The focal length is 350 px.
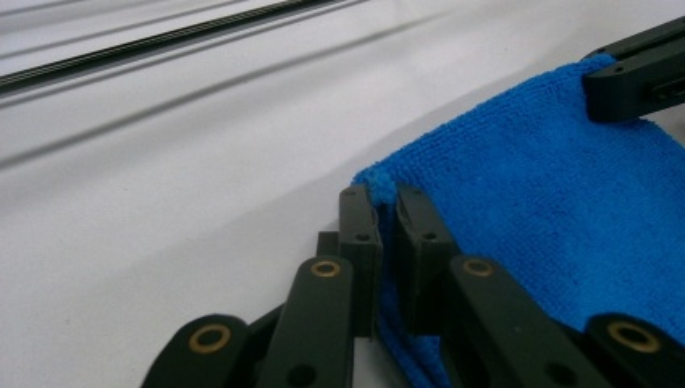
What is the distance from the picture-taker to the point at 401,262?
8.3 cm

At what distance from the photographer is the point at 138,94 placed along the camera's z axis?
11.8 cm

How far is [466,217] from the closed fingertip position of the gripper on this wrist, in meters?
0.029

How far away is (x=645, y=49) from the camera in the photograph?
13.5 cm

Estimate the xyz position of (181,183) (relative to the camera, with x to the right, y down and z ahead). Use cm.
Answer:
(-5.0, -0.3, 10.8)

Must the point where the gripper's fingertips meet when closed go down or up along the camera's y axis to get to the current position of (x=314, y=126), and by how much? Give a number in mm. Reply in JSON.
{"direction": "up", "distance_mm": 32}

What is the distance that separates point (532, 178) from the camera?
0.362 feet

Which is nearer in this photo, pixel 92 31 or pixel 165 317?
pixel 165 317

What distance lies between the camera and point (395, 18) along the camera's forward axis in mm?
165

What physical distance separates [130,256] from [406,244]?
0.248 ft

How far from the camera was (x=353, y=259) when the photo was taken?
0.245 ft

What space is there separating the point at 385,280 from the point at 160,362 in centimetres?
5.4

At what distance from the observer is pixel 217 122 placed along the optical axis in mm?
120

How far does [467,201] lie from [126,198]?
0.100m

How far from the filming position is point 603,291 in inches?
3.92

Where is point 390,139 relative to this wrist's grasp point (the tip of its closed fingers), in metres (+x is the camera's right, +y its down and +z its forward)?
(0.008, -0.028, 0.020)

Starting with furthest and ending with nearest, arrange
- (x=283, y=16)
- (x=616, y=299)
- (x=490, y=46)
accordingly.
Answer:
1. (x=490, y=46)
2. (x=283, y=16)
3. (x=616, y=299)

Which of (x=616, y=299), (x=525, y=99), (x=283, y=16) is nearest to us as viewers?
(x=616, y=299)

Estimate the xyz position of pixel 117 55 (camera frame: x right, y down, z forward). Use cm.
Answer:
(-7.9, -4.9, 12.2)

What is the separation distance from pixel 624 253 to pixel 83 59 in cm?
18.7

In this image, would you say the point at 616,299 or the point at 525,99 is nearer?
the point at 616,299

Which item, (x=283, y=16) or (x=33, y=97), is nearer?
(x=33, y=97)

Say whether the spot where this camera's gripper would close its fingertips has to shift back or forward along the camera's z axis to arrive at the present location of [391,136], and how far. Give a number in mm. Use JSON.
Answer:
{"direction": "forward", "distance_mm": 21}

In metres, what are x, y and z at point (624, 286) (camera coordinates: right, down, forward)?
(0.082, 0.027, 0.102)

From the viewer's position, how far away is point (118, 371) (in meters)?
0.085

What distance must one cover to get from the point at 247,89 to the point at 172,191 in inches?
1.84

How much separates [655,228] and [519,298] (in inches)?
3.66
